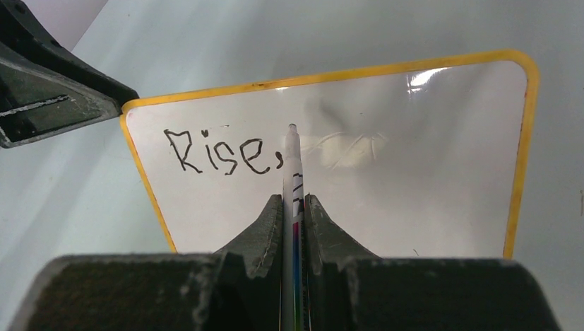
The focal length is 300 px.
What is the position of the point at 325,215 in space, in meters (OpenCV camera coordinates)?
(0.013, 0.019, 0.113)

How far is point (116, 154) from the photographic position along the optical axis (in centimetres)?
47.6

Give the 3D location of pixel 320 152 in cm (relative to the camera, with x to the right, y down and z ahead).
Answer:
(2.1, -1.0, 22.2)

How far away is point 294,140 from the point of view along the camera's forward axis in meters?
0.167

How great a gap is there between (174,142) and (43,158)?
0.428 m

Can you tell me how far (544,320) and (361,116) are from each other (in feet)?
0.596

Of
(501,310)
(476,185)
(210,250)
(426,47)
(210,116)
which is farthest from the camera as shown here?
(426,47)

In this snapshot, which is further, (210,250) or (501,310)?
(210,250)

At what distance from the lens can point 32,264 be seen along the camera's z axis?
432 millimetres

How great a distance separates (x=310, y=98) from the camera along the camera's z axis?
0.680 feet

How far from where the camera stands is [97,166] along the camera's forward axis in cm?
47.6

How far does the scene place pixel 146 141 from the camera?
0.257 m

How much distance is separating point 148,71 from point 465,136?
526 millimetres

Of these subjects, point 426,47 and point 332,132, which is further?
point 426,47

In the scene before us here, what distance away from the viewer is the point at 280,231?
0.102 metres

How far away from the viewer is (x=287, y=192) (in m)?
0.137

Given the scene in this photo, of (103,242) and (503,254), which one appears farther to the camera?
(103,242)

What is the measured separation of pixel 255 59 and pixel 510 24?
1.137 feet

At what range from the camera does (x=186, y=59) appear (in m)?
0.523

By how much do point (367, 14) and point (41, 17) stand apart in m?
0.647

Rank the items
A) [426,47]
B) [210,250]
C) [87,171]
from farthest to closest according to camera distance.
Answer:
[87,171], [426,47], [210,250]

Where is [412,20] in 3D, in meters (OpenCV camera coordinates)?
(0.169, -0.203, 0.421)

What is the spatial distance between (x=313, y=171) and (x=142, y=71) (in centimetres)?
45.5
